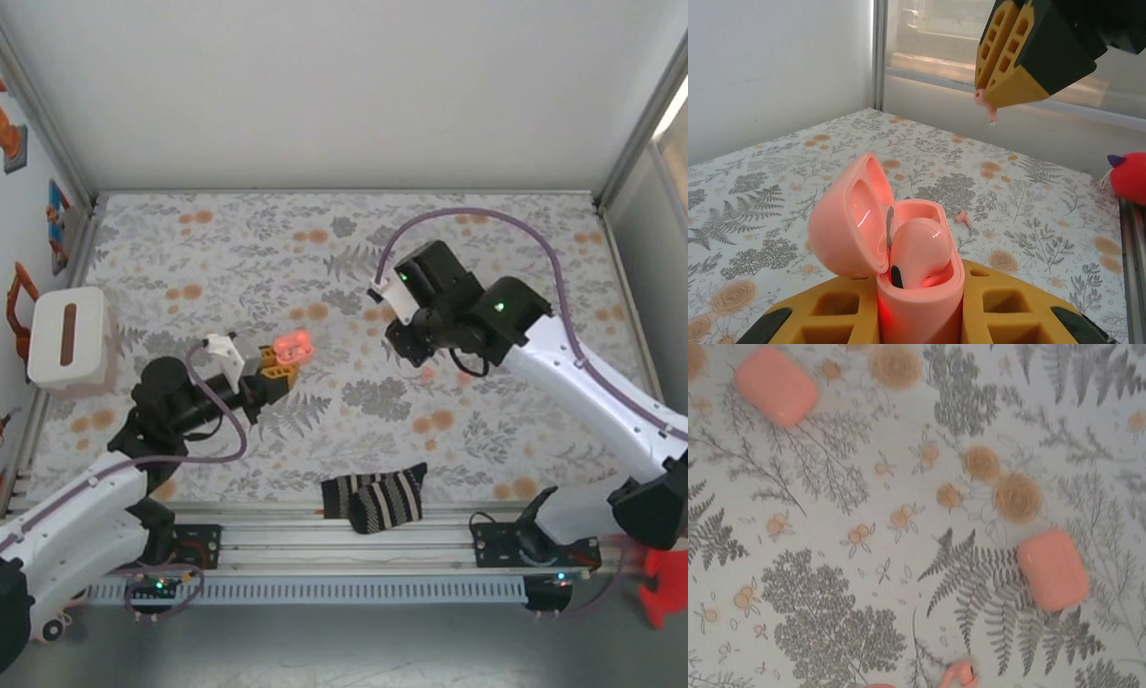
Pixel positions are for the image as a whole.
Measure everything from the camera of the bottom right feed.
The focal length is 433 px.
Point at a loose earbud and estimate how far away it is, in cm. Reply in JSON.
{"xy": [958, 675], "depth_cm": 31.9}
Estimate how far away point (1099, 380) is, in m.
0.368
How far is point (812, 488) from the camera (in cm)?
33.2
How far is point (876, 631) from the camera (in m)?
0.325
